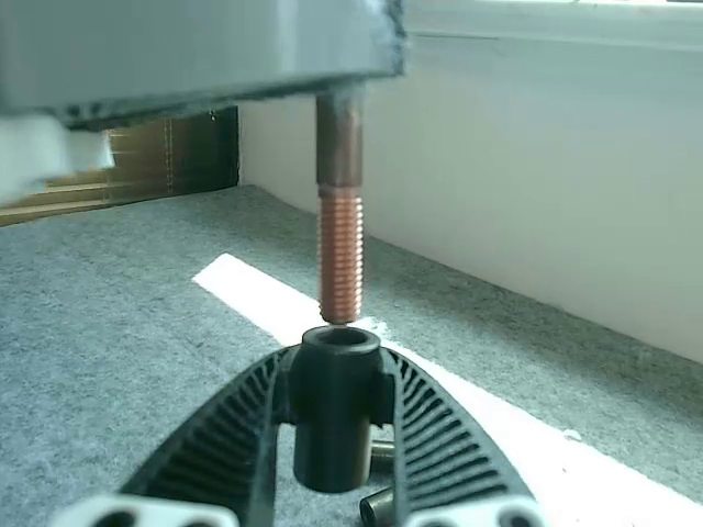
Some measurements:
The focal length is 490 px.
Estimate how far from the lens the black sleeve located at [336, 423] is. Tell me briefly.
Close to 11.3 cm.
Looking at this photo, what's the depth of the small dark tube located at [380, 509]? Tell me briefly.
That's 25.0 cm.
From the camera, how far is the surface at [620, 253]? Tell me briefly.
44.7 cm or so.
